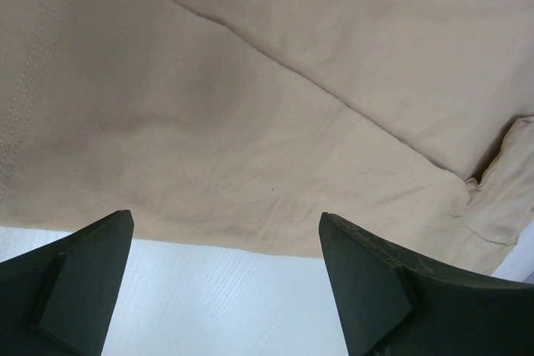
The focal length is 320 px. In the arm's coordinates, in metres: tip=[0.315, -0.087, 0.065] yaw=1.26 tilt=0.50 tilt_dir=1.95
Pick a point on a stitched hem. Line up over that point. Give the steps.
Stitched hem: at (3, 139)
Spot straight below the gripper: (189, 163)
Offset right in the picture: about -0.087 m
Offset up in the picture: about 0.031 m
Picture right, in the arm's axes = (cos(yaw), sin(yaw)) = (cos(1.26), sin(1.26)) = (0.306, 0.952)
Picture up, in the arm's axes = (-sin(yaw), cos(yaw)) = (-0.952, 0.306)
Move = offset right * picture right + offset up * picture up = -0.087 * (0.306, 0.952) + 0.031 * (-0.952, 0.306) = (-0.056, -0.073) m
Target = tip + move = (0.315, -0.087) + (-0.056, -0.073) = (0.259, -0.160) m
Length of the move = sqrt((-0.056)^2 + (-0.073)^2) = 0.092 m
Lined up before moving (within 0.02 m)? 0.092 >= 0.02, so no
